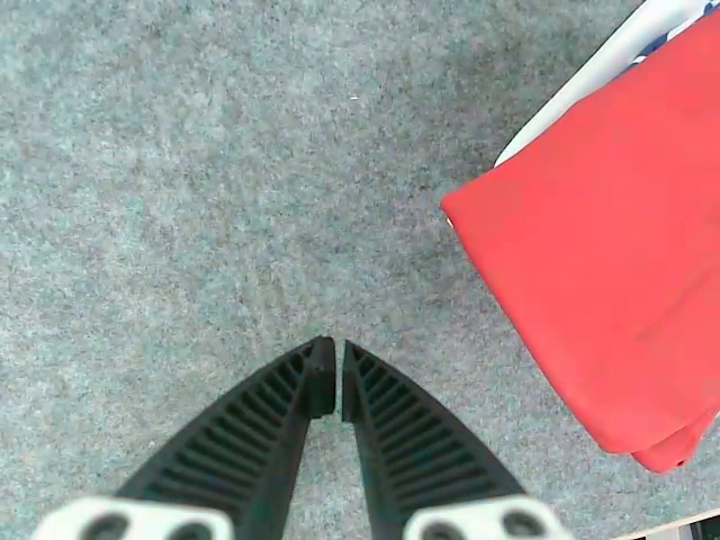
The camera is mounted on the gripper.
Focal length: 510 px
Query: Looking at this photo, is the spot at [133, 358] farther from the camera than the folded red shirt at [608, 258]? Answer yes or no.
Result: yes
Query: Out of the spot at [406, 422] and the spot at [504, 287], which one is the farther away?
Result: I think the spot at [504, 287].
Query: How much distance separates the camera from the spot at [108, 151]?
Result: 24.5 cm or so.
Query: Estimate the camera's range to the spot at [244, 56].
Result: Around 24.5 cm.
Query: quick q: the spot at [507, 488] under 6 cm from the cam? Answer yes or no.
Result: no
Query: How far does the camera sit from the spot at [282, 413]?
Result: The spot at [282, 413] sits about 10.7 cm away.
